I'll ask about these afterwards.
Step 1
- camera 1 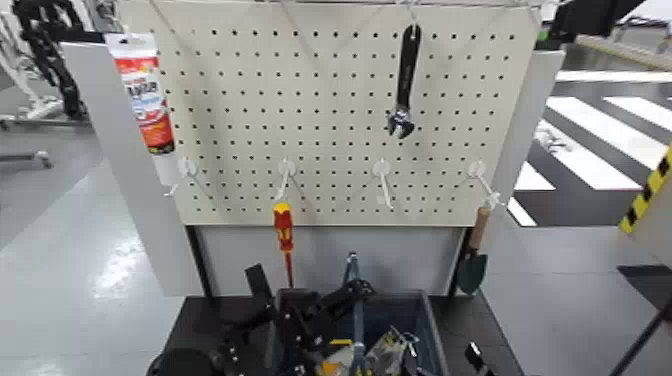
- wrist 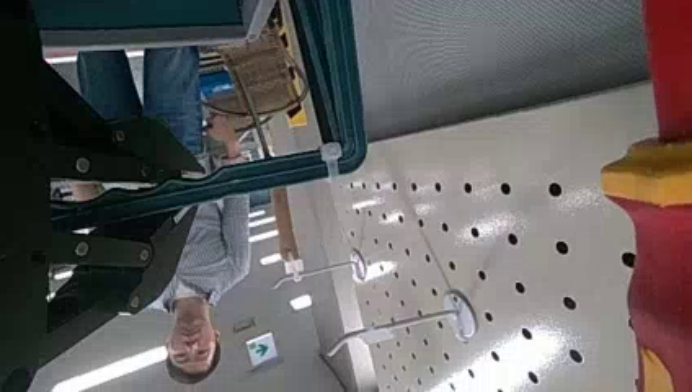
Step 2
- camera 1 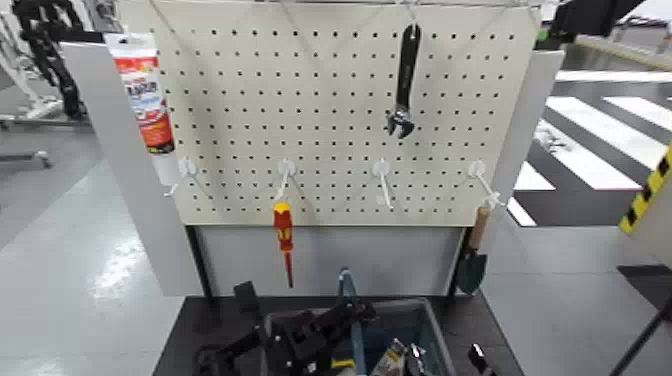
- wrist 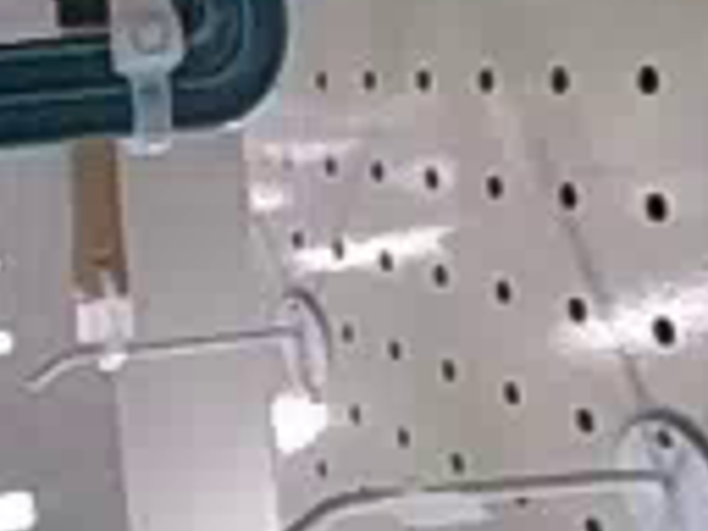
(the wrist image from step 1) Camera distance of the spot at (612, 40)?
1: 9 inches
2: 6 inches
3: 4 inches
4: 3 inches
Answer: 2: 6 inches
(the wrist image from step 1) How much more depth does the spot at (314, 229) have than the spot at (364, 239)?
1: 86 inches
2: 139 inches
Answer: 1: 86 inches
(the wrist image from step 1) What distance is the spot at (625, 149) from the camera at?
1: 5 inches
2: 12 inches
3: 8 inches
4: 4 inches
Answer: 1: 5 inches
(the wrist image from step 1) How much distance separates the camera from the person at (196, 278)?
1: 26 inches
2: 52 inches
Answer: 2: 52 inches
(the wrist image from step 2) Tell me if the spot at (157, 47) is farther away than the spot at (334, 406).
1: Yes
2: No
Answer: 2: No
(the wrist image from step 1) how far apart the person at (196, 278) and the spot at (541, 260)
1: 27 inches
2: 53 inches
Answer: 2: 53 inches
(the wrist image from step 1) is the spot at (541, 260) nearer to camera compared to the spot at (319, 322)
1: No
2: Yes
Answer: 2: Yes
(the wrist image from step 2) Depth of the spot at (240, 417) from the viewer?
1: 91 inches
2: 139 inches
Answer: 1: 91 inches
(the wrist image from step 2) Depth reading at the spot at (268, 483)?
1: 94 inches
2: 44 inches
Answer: 1: 94 inches
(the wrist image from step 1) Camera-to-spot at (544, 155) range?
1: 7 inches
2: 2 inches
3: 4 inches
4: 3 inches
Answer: 1: 7 inches
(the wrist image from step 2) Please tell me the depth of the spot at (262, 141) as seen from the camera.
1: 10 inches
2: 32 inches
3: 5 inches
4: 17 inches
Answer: 4: 17 inches
